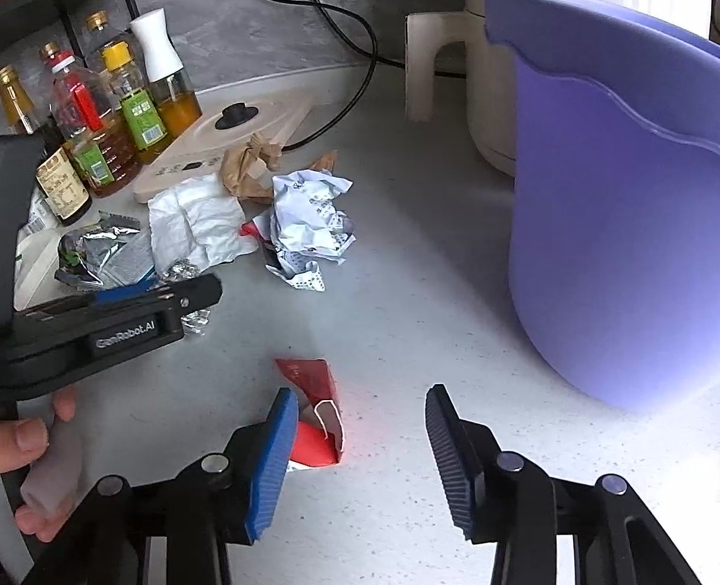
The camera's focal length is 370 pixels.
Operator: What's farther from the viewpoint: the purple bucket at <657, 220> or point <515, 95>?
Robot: point <515, 95>
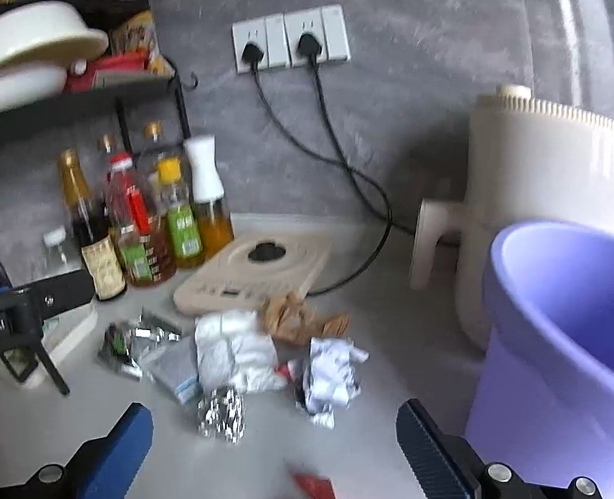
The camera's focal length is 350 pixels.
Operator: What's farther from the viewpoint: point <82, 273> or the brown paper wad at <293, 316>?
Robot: the brown paper wad at <293, 316>
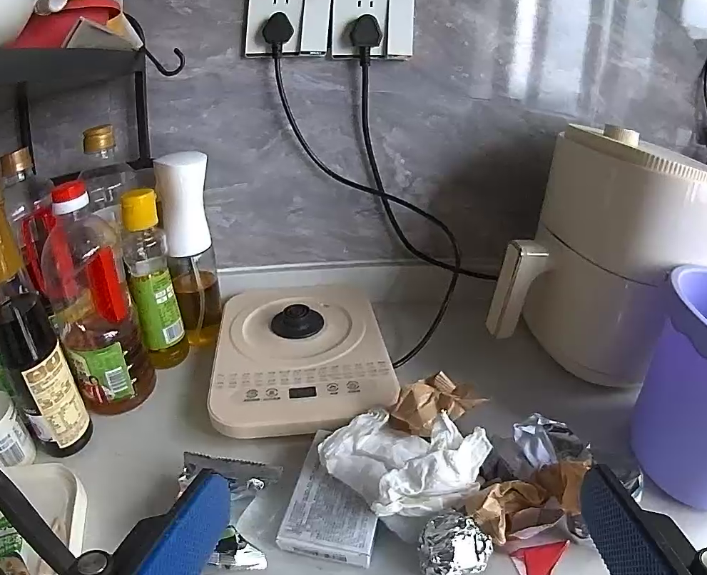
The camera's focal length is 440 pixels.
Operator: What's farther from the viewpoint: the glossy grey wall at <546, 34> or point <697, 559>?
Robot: the glossy grey wall at <546, 34>
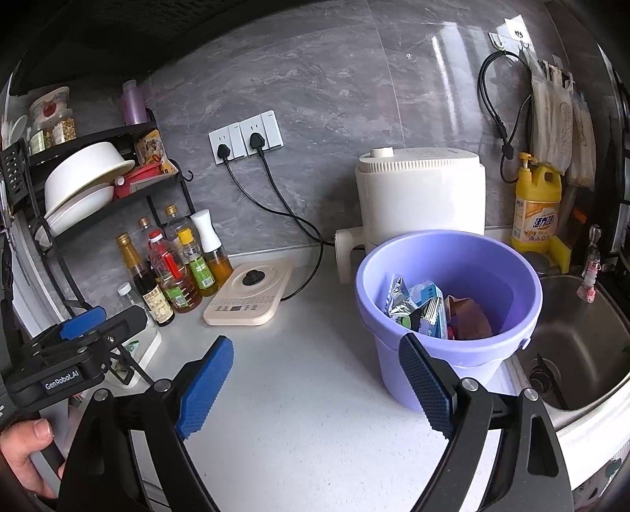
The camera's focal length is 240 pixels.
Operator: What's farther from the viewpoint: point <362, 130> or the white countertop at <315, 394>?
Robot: point <362, 130>
